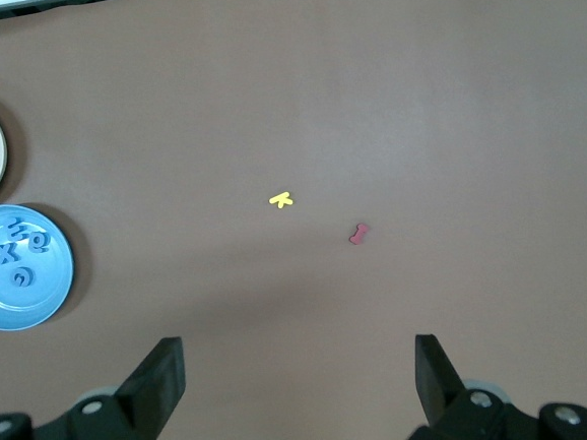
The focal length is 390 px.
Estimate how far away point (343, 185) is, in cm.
62.4
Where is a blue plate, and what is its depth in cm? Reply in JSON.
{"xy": [36, 259], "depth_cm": 62.5}
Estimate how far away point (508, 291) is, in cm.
62.9
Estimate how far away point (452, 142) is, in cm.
62.0
